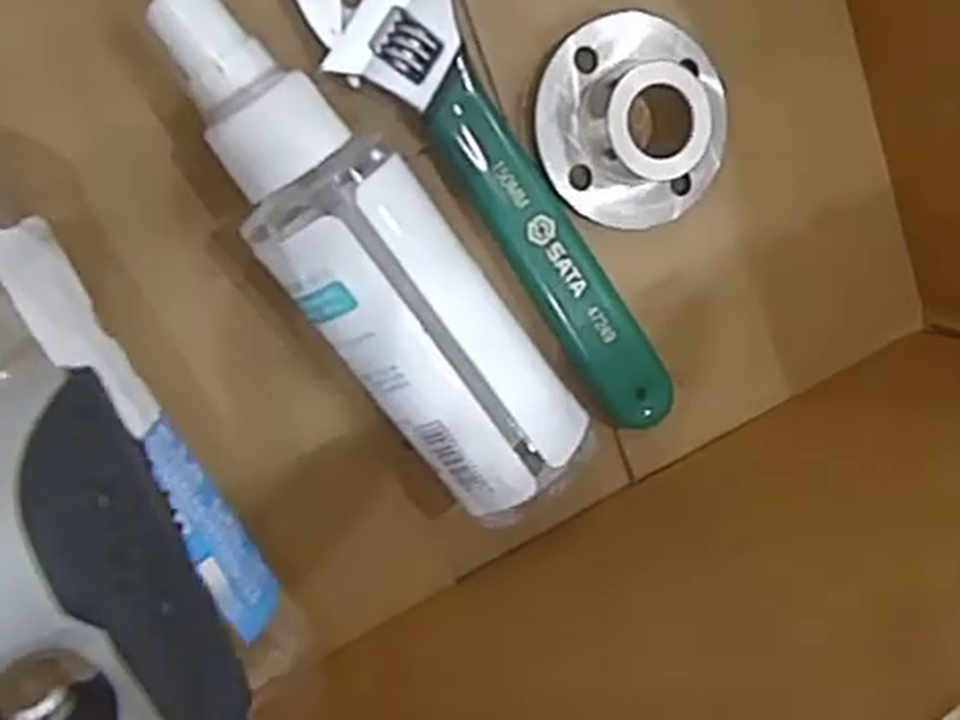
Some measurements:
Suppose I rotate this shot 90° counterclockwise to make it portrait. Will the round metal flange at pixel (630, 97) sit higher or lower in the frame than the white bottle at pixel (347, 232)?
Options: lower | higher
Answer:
higher
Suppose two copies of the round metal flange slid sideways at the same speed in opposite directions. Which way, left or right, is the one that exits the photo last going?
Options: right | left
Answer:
left
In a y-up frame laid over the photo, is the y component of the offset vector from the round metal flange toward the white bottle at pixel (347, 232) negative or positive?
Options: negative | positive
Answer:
negative
